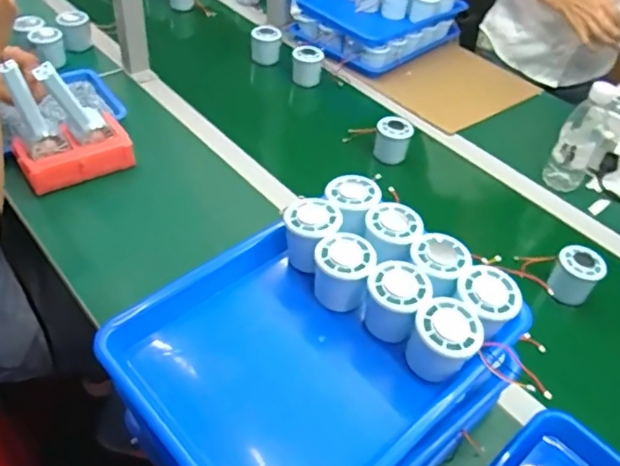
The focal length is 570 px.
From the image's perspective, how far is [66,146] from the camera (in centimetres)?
83.1

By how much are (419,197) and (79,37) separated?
85.5 cm

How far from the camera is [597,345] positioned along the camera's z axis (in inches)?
33.88

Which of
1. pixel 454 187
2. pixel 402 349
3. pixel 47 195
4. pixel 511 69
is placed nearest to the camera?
pixel 402 349

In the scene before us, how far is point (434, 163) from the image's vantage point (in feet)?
4.566

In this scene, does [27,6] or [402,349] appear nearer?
[402,349]

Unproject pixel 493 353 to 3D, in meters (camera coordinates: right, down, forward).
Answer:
(0.163, 0.107, 0.505)

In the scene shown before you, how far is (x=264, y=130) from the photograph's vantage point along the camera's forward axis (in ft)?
3.995

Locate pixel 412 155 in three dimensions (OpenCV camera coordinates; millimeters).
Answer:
(250, -190, 1382)

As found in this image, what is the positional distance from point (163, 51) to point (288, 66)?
451mm

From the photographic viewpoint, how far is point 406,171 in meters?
1.407

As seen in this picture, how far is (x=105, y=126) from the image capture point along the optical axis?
0.857 metres

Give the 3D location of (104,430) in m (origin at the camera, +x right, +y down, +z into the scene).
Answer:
(-0.465, 0.446, 1.281)

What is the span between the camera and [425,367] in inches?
19.92

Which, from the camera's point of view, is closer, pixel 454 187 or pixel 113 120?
pixel 113 120

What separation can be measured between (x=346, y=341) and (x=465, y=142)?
0.583 metres

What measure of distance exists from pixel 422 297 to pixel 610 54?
41.10 inches

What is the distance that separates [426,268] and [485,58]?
3.029 ft

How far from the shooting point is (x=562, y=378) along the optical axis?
0.883m

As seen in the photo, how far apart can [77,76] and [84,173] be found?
29.5 cm

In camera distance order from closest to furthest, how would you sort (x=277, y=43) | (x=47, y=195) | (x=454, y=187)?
(x=47, y=195)
(x=277, y=43)
(x=454, y=187)

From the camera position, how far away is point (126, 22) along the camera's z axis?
41.57 inches

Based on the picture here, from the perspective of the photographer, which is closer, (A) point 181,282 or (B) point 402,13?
(A) point 181,282
